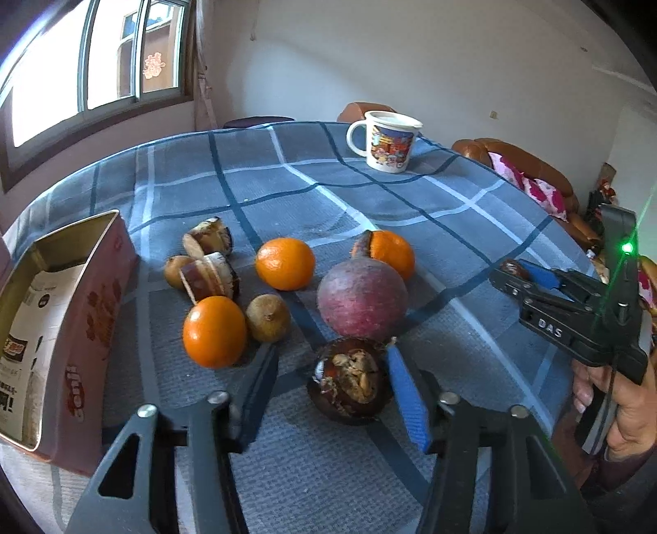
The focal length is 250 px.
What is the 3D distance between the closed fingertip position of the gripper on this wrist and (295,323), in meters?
0.03

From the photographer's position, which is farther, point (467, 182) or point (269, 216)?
point (467, 182)

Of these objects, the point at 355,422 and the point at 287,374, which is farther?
the point at 287,374

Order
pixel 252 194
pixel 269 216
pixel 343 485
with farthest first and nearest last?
pixel 252 194, pixel 269 216, pixel 343 485

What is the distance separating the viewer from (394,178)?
375mm

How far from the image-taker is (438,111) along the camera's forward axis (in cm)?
190.7

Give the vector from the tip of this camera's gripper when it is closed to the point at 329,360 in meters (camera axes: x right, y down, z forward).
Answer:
(0.000, -0.003, -0.029)

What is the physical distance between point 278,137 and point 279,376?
385 millimetres

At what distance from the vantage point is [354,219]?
0.807ft

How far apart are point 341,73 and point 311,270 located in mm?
2466

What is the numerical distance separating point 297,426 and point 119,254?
181 mm

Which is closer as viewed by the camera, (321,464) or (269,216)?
(321,464)

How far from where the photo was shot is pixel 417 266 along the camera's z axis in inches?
7.80

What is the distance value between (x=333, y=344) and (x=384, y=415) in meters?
0.05

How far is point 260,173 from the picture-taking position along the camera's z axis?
324 mm

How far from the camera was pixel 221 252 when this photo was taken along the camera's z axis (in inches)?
6.91

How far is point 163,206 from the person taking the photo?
0.24m

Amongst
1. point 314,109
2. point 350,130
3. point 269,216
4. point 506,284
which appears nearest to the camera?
point 506,284

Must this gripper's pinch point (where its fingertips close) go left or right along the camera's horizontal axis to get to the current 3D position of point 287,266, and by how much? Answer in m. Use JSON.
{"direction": "left", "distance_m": 0.027}

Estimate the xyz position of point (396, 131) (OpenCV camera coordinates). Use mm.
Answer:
(103, -238, 335)

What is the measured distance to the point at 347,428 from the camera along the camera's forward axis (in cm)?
11.0

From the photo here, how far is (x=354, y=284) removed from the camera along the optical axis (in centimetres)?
12.1

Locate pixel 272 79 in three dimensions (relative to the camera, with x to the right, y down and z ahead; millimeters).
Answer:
(-548, -1908, 1746)

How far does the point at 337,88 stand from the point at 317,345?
2.50m

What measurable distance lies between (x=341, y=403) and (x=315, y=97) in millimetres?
2545

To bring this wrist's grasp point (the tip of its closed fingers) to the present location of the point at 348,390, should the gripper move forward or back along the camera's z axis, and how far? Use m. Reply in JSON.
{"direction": "back", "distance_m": 0.035}

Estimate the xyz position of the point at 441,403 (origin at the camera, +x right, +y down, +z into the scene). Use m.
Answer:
(0.036, 0.039, 0.069)
